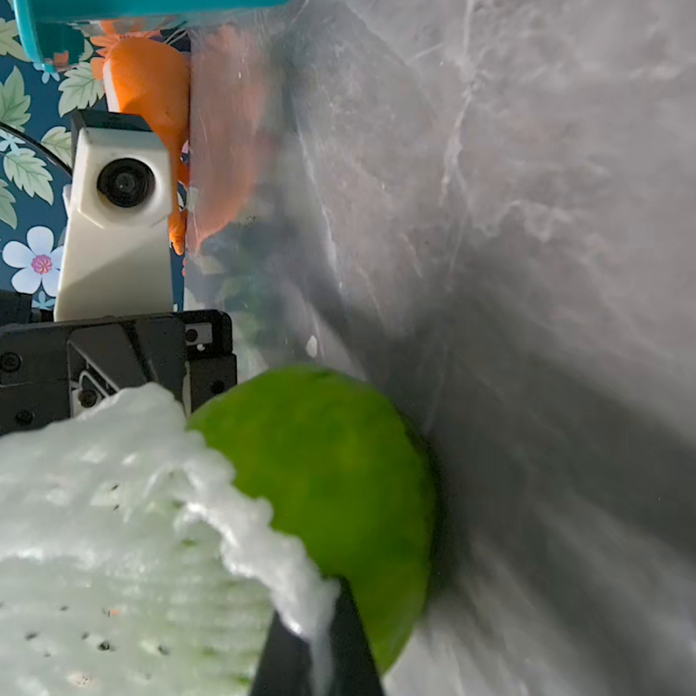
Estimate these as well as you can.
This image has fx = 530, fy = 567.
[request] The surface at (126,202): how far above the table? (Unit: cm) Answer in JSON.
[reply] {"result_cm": 7.3}
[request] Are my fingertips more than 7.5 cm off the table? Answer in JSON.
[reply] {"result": false}
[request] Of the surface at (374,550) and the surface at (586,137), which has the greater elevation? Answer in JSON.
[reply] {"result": "surface at (374,550)"}
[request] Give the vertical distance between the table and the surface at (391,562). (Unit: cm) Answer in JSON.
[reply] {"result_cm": 2.2}
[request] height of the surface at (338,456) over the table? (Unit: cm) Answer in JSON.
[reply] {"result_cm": 3.1}
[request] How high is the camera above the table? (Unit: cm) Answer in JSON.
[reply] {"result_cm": 7.5}
